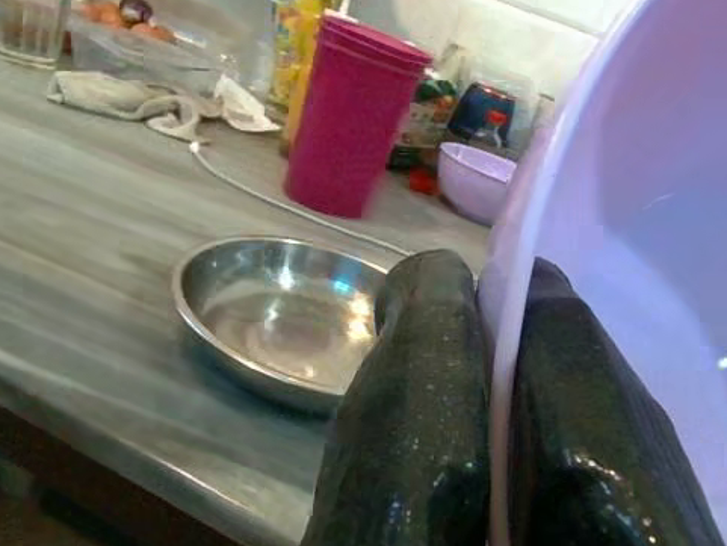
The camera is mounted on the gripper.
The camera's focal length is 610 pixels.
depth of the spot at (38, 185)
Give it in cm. approx. 42.6 cm
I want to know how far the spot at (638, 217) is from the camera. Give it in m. approx. 0.117 m
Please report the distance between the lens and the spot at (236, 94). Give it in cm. approx. 77.3 cm
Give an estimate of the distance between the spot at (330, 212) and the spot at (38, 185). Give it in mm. approx. 232 mm
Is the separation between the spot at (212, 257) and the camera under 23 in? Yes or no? yes
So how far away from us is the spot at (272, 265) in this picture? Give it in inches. approx. 14.9 in
